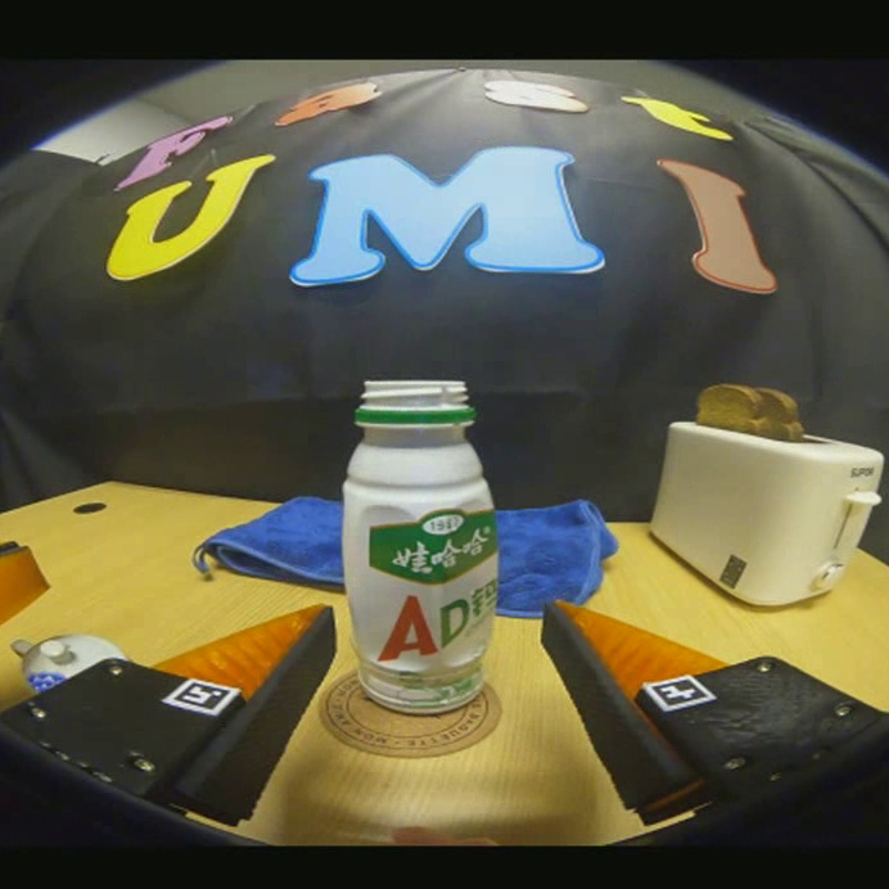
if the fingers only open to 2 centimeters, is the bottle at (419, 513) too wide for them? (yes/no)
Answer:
yes
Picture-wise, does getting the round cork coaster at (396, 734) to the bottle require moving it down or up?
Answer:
up
